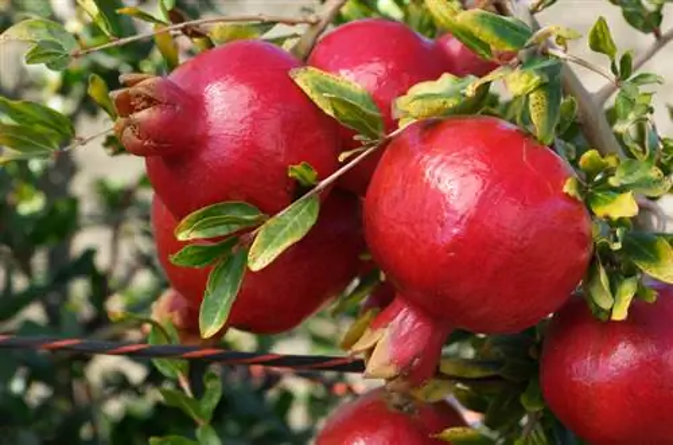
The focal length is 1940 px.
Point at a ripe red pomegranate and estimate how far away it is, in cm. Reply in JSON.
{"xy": [467, 238], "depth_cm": 76.6}
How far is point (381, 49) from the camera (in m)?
0.831
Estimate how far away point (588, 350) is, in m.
0.820
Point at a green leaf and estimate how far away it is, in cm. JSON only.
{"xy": [440, 98], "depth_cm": 78.2}
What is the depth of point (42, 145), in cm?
89.2
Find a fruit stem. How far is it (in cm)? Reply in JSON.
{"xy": [191, 24], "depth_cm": 86.3}
